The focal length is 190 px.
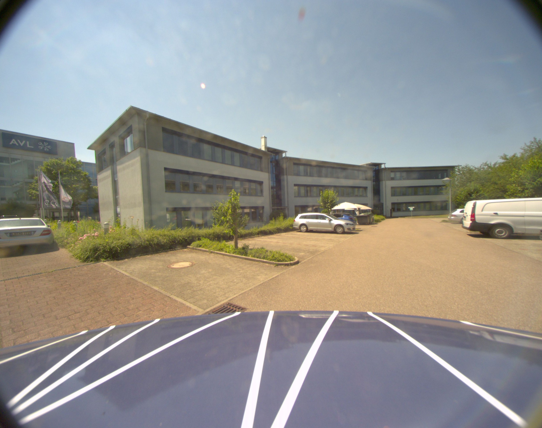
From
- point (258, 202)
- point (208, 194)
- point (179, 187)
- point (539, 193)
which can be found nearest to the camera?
point (539, 193)

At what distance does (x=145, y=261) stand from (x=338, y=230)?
10985 millimetres

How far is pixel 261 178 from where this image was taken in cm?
2439

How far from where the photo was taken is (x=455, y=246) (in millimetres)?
8173

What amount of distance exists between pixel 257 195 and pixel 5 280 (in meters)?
20.1

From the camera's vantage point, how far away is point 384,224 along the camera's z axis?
21680 mm

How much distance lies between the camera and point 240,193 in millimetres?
21954

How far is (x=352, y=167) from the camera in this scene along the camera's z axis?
34.4 meters

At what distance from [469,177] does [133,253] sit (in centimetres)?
3686

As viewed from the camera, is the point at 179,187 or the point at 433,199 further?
the point at 433,199

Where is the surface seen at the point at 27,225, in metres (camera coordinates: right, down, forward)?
(-10.17, 0.40, 7.92)

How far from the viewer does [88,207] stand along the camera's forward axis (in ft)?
121

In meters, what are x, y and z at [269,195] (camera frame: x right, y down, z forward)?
(-0.39, -2.83, 25.60)

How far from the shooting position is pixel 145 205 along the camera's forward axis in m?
14.1

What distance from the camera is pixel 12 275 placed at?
17.4 ft

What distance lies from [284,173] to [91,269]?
24.4 metres

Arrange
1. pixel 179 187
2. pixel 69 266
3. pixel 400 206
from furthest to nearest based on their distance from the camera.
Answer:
pixel 400 206, pixel 179 187, pixel 69 266

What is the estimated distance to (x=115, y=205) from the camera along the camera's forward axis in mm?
18660

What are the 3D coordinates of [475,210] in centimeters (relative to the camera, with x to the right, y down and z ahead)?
(1003, -28, 938)

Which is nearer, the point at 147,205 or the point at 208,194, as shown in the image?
the point at 147,205

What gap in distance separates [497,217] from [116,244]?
16233mm

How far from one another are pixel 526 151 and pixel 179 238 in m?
37.2

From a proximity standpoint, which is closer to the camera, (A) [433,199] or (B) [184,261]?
(B) [184,261]
